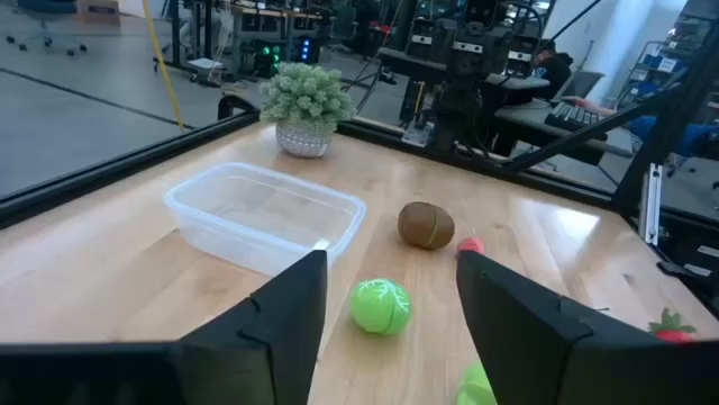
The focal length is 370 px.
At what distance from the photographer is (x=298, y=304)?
73 millimetres

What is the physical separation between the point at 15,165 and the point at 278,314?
2.439 metres

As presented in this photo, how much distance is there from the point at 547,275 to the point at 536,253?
0.157ft

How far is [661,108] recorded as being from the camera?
607mm

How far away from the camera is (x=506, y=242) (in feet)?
1.613

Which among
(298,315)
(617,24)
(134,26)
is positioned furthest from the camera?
(134,26)

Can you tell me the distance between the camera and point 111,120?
2.493 metres

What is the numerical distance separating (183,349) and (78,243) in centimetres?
36.3

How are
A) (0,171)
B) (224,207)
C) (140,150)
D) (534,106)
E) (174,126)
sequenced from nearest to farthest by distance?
(224,207), (140,150), (534,106), (0,171), (174,126)

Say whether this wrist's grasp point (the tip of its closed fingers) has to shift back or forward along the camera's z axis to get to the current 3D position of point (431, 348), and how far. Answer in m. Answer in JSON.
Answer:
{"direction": "forward", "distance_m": 0.188}

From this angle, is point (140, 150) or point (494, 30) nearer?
point (140, 150)

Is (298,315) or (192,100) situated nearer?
(298,315)

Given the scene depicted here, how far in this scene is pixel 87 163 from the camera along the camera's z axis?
195.0 cm

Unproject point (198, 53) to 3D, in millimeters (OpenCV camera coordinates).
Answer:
(-1936, -1797, 4261)

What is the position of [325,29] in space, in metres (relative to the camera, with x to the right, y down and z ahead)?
(-0.448, -2.124, 4.373)

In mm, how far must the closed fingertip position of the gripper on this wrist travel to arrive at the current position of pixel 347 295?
232

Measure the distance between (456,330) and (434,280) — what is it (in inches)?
2.62

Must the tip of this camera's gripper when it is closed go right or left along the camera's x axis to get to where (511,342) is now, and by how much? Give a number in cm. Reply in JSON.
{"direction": "right", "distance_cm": 2.1}

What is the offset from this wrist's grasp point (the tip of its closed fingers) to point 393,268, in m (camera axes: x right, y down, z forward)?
(0.023, 0.047, 0.276)

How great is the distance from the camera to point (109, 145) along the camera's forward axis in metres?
2.179

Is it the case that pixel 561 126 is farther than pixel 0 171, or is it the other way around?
pixel 0 171

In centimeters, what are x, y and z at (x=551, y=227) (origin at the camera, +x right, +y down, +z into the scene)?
(29.4, 3.4, 56.4)

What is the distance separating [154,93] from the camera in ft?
10.334

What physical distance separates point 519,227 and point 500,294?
0.504 metres

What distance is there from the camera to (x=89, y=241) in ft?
1.054

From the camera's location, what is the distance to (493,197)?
0.622 meters

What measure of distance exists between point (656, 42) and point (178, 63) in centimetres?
467.3
